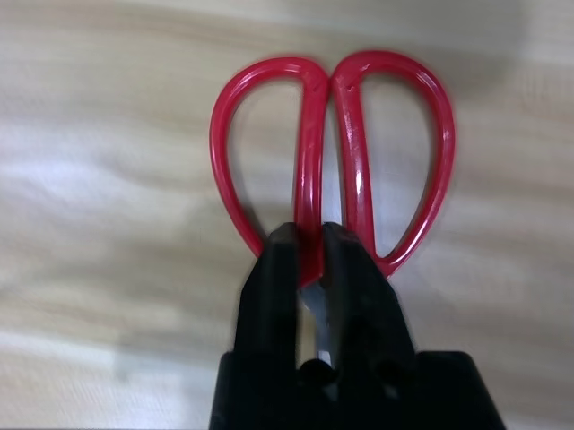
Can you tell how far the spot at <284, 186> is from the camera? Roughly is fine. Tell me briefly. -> 0.13 m, roughly.
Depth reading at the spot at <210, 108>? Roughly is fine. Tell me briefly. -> I'd estimate 0.13 m.
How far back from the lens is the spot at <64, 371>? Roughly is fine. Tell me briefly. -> About 0.13 m.
